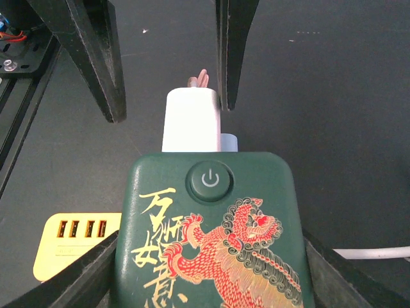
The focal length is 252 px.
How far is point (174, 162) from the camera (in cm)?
8.4
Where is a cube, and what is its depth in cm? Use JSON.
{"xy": [211, 231], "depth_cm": 7.2}
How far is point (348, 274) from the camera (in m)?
0.06
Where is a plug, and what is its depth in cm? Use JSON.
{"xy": [193, 122], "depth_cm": 11.2}
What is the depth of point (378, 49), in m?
0.32
